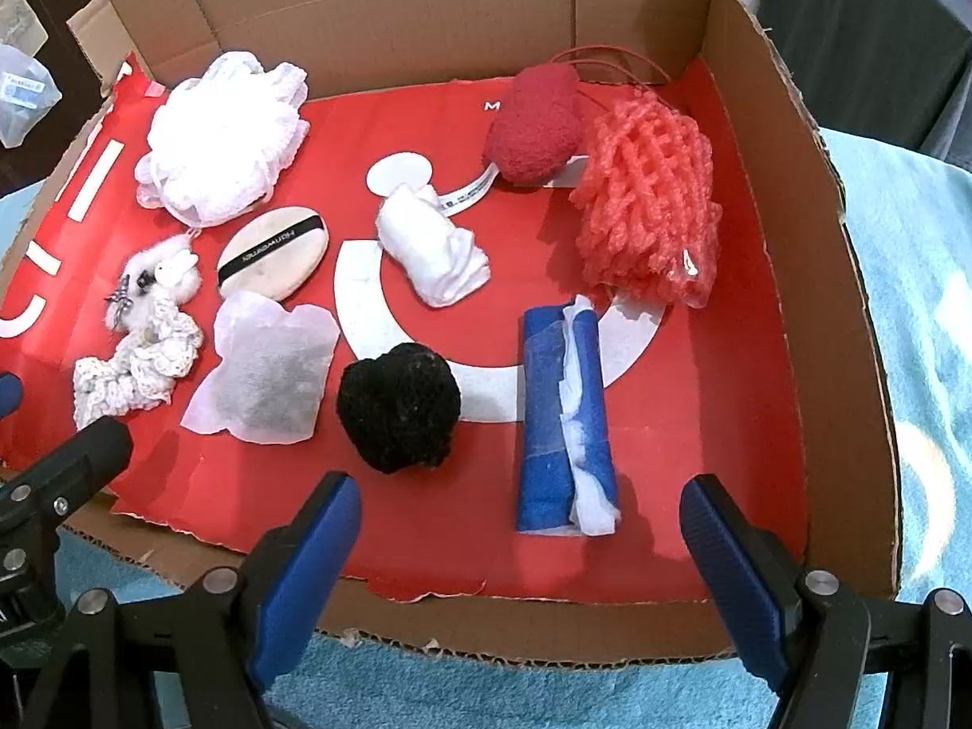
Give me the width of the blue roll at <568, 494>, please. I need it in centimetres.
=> 2.5 centimetres
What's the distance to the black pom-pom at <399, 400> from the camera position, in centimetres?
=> 13.7 centimetres
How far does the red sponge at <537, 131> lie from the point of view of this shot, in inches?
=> 7.6 inches
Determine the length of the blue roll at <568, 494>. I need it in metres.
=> 0.074 metres
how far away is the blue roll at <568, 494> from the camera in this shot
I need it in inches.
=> 5.5 inches
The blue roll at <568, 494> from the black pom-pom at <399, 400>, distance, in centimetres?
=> 5.6 centimetres
